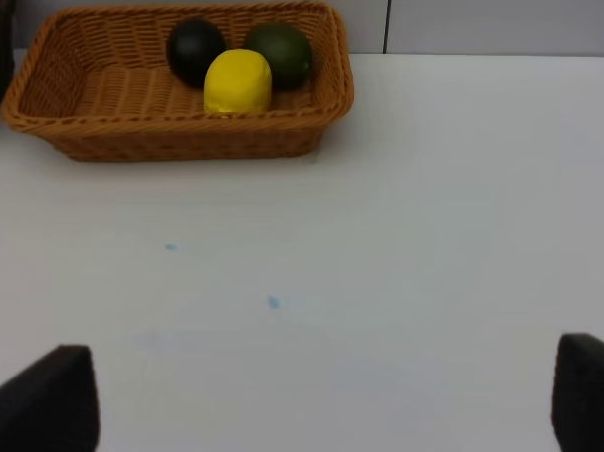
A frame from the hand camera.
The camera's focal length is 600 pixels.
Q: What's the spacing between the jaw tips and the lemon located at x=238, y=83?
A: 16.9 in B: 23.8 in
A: A
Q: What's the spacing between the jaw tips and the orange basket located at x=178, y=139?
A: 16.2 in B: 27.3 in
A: A
